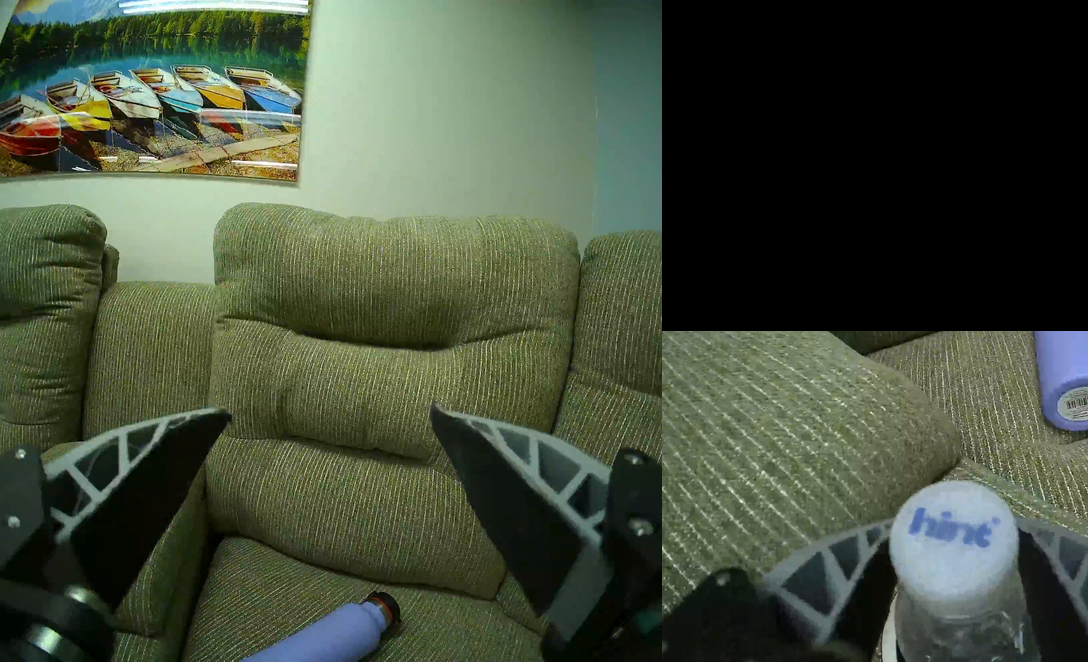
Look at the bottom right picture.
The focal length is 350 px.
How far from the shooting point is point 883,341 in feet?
1.499

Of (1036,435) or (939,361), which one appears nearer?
(1036,435)

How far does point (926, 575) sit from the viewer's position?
0.315 feet

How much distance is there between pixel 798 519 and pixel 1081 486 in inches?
9.07

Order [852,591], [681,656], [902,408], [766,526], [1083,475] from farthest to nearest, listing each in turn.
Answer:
1. [1083,475]
2. [902,408]
3. [766,526]
4. [852,591]
5. [681,656]

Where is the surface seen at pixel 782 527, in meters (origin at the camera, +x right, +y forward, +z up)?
(-0.043, 0.172, -0.015)

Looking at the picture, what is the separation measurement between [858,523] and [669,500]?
0.090 meters

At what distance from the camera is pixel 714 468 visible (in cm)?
17.7

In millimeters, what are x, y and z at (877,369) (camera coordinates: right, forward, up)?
(-1, 210, 77)

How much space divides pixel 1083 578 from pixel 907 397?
15.3 centimetres

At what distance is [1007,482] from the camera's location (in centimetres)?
23.6

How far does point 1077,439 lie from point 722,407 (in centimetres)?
30.9

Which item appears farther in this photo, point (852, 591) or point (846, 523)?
point (846, 523)

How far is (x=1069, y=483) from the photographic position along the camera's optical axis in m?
0.274

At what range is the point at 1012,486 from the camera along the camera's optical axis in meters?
0.234

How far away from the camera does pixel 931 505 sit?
0.104 m

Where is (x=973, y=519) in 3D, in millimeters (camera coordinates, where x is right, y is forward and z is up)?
(28, 100, -8)

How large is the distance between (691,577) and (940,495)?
118 millimetres

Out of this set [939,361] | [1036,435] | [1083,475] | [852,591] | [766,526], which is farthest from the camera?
[939,361]

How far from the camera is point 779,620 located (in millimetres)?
79

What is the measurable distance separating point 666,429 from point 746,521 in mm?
78

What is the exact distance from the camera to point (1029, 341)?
384 millimetres

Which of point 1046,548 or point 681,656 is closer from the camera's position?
point 681,656
